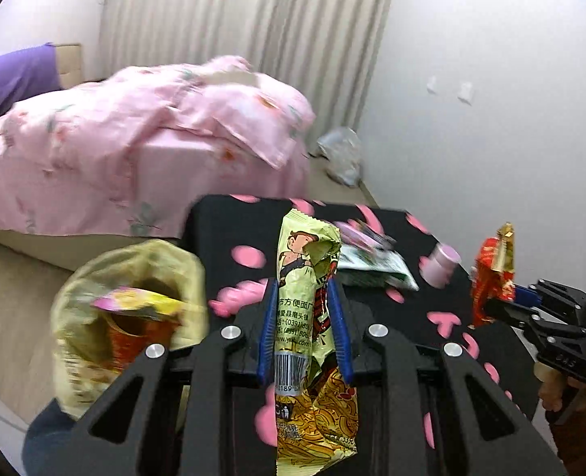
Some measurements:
- Please give distance of the spot at (356, 121) from the spot at (104, 195).
A: 450.2 centimetres
B: 221.4 centimetres
- B
- Taking 5 centimetres as the threshold, is the spot at (350, 306) beyond it from the camera?
A: No
B: Yes
- B
- Compare the depth of the spot at (356, 121) and the spot at (328, 212). Which is farther?
A: the spot at (328, 212)
B: the spot at (356, 121)
- B
- I'd like the distance from the camera to the spot at (104, 195).
A: 24.1 centimetres
B: 12.5 centimetres
C: 46.3 centimetres
D: 6.5 centimetres
- C
- What is the distance between the camera and the spot at (106, 92)?
A: 41.2 centimetres
B: 112.5 centimetres
C: 68.1 centimetres
- A
- Tell me how far into the scene the spot at (272, 321) sits, measured from the camera.
A: 9.4 centimetres
B: 4.5 centimetres
- A
- Give me the depth of the spot at (493, 102).
A: 62.4 centimetres
B: 97.4 centimetres
- A
